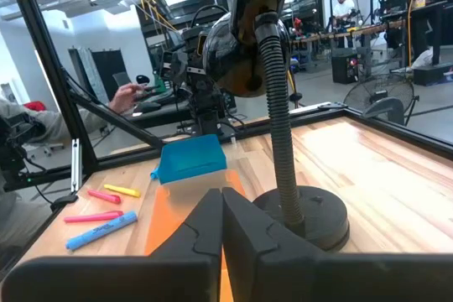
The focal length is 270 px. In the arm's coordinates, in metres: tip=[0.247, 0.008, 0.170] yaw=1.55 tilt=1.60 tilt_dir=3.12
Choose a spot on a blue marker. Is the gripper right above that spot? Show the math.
Blue marker: at (124, 221)
Where the gripper would land: below the picture
Offset right in the picture ≈ -0.180 m
Offset up in the picture ≈ 0.310 m
Picture right, in the arm's axes = (cos(yaw), sin(yaw)) = (cos(1.55), sin(1.55)) = (0.021, 1.000)
Picture up, in the arm's axes = (-sin(yaw), cos(yaw)) = (-1.000, 0.021)
Move = offset right · picture right + offset up · picture up = -0.180 · (0.021, 1.000) + 0.310 · (-1.000, 0.021) = (-0.314, -0.173) m
Goal = tip + move = (0.247, 0.008) + (-0.314, -0.173) = (-0.067, -0.165) m
Distance to move = √((-0.314)² + (-0.173)²) = 0.359 m
Lined up (within 0.02 m)? 0.359 ≥ 0.02, so no
